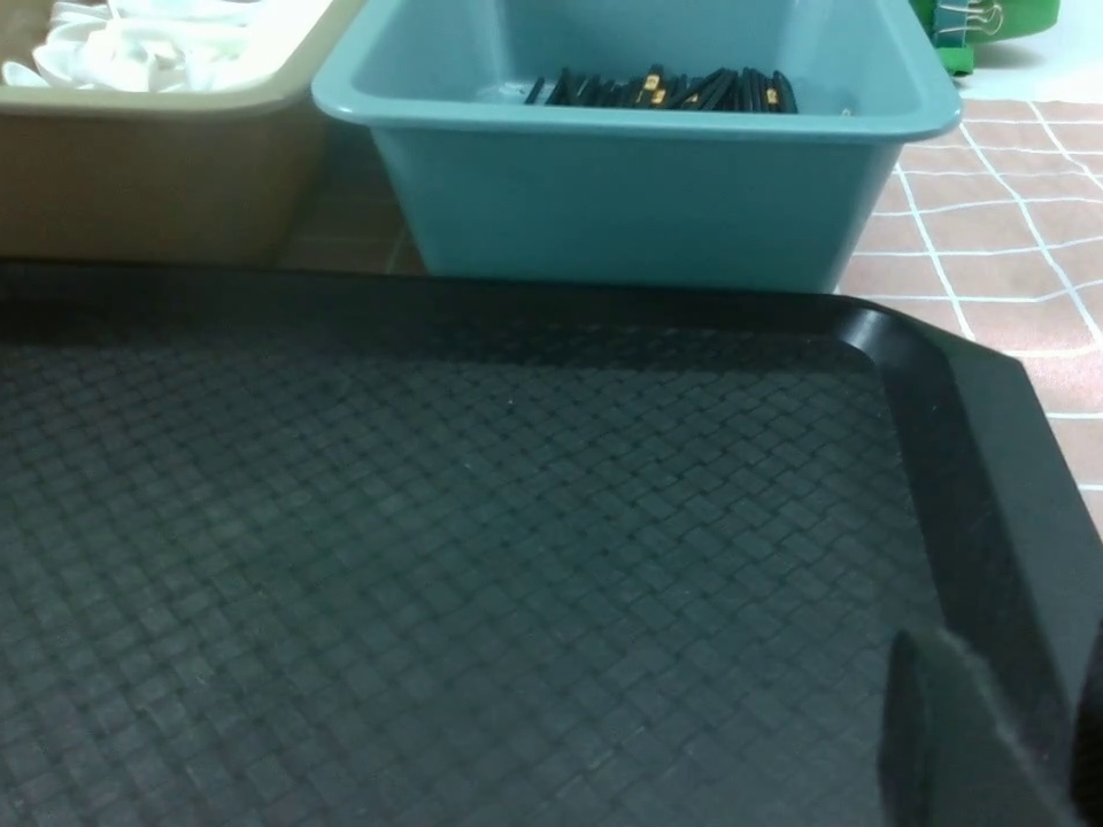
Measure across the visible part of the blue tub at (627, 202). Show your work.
Actual span ≈ 18.6 cm
Edges: (376, 145), (903, 145)
Span in pixels = 903 − 376 = 527 px
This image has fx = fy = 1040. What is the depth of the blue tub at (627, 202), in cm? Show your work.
Depth = focal length × actual span ÷ span in pixels = 1040 × 18.6 ÷ 527 = 36.7 cm
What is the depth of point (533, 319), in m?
0.42
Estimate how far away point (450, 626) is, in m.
0.30
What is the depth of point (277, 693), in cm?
27.8
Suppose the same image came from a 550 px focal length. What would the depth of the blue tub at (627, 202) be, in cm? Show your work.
Depth = focal length × actual span ÷ span in pixels = 550 × 18.6 ÷ 527 = 19.4 cm
